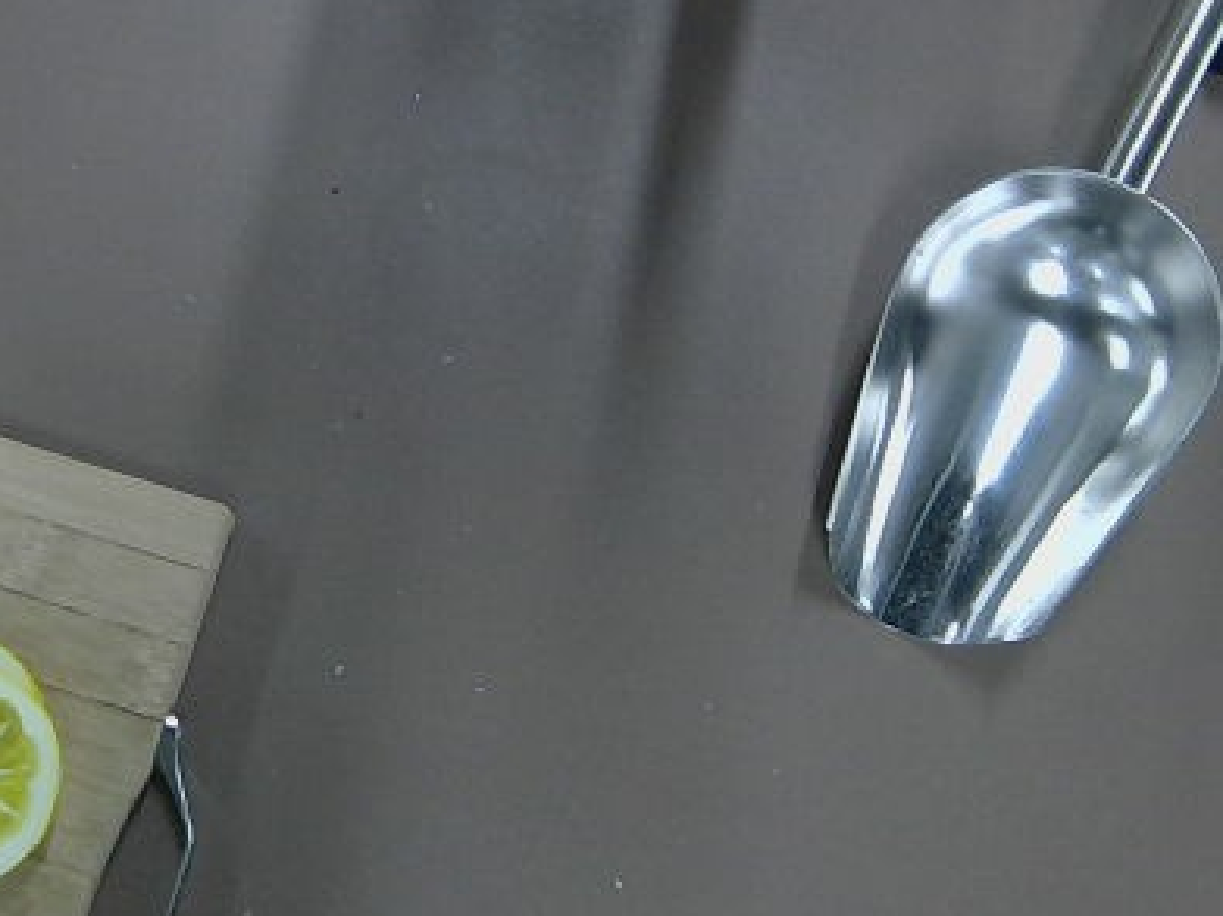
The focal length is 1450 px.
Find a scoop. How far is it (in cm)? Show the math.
Location: (1043, 361)
Opposite edges: (954, 204), (1214, 377)
Apparent span = √((1214 − 954)² + (377 − 204)²) = 312 px
Real span ≈ 9.3 cm
Distance = focal length × real span / apparent span = 1450 × 9.3 / 312 = 43.2 cm
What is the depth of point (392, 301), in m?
0.47
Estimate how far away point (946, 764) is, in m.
0.44
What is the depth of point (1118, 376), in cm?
44.1
